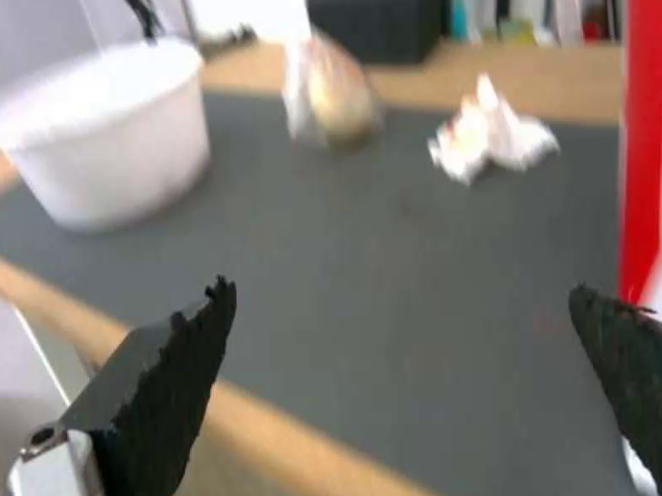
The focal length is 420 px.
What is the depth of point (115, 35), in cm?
117.1
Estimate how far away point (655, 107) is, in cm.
16.9
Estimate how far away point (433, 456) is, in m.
0.235
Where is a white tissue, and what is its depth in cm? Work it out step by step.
Location: (487, 130)
Edges: (460, 180), (516, 115)
Apparent span = √((516 − 460)² + (180 − 115)²) = 86 px
Physical span ≈ 9.2 cm
Depth = focal length × physical span / apparent span = 420 × 9.2 / 86 = 44.9 cm
